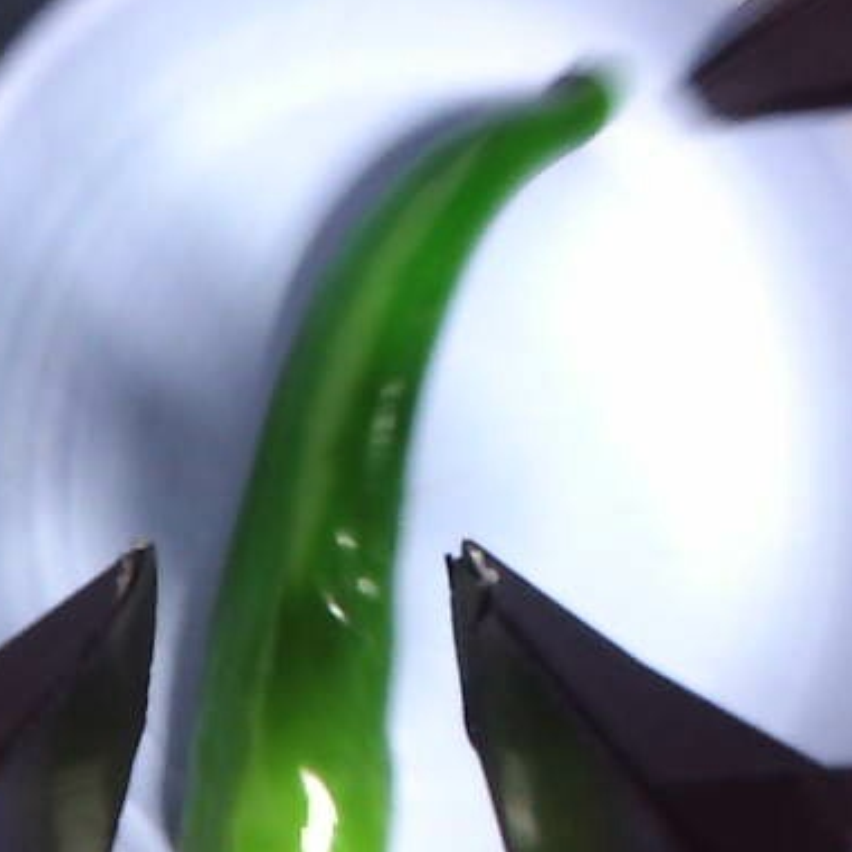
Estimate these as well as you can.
Question: in the image, relative to the plate at x=680, y=410, is the pepper at x=287, y=794 left or right?
Answer: Left.

Question: with the pepper at x=287, y=794 as reference, is the plate at x=680, y=410 up or down in the image
Answer: Up.

